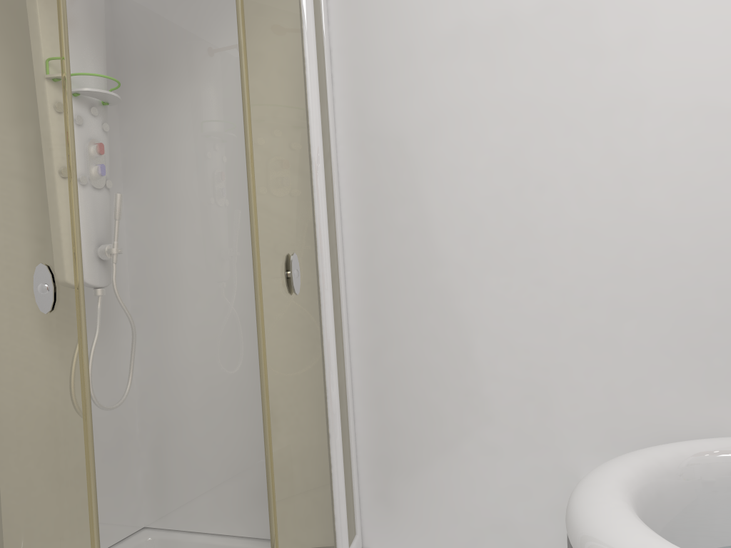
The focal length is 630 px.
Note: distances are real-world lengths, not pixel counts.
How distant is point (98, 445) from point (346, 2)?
167 cm

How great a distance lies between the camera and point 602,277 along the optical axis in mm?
1750

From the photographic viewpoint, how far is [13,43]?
4.50 ft

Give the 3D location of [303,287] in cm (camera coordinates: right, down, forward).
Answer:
(-17, 4, 170)

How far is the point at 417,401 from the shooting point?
1.95m

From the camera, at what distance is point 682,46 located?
167 cm

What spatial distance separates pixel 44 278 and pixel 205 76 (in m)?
1.09

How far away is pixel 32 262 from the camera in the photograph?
1.37 meters

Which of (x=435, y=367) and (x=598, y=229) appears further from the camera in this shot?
(x=435, y=367)

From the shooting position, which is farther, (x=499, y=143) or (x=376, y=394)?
(x=376, y=394)

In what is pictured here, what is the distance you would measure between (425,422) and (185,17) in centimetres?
160

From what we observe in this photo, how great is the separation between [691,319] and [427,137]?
0.89 metres

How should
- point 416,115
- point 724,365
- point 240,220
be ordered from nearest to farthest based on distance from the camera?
point 724,365, point 416,115, point 240,220

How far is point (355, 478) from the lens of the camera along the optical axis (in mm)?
1975

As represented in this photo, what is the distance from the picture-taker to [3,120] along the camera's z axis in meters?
1.37

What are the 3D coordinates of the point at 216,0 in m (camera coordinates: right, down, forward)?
(-0.51, -0.94, 2.16)

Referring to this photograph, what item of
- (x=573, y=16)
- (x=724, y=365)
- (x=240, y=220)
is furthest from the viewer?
(x=240, y=220)

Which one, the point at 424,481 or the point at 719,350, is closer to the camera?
the point at 719,350

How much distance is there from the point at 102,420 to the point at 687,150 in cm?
199

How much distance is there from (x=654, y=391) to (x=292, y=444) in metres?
0.98

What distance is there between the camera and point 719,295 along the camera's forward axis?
165 centimetres

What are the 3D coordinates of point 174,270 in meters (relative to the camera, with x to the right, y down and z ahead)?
(-0.68, -0.01, 2.25)

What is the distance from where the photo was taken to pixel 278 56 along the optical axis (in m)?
1.65
